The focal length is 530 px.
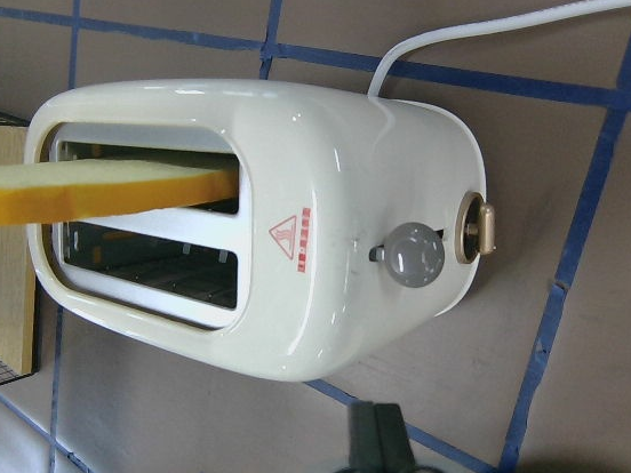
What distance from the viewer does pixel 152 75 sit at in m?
0.47

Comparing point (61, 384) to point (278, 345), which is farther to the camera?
point (61, 384)

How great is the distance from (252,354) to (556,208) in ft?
0.63

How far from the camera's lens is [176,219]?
246mm

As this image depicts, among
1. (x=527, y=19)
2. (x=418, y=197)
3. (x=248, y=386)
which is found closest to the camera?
(x=418, y=197)

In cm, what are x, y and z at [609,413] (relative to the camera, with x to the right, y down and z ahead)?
(16.7, 10.1, 29.4)

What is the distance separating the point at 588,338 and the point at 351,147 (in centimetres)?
19.6

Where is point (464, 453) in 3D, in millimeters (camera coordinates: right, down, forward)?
(99, 144, 347)

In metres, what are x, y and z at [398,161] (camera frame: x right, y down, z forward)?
(0.034, -0.031, 0.216)

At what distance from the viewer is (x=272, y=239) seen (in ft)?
0.69

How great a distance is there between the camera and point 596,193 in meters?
0.29

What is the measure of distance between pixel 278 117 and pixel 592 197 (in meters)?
0.19

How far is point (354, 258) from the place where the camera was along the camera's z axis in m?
0.20

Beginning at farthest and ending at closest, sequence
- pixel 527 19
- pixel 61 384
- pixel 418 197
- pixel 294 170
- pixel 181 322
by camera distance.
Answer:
pixel 61 384, pixel 527 19, pixel 181 322, pixel 418 197, pixel 294 170

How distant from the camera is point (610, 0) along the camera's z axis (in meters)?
0.27

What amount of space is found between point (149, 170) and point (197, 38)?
24.5cm

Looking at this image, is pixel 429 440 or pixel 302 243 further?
pixel 429 440

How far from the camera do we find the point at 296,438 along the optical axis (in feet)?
1.40

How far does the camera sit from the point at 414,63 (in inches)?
13.29

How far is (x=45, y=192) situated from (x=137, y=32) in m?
0.34

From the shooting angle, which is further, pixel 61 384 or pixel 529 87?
pixel 61 384

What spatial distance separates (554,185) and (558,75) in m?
0.06

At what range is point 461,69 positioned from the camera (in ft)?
1.05
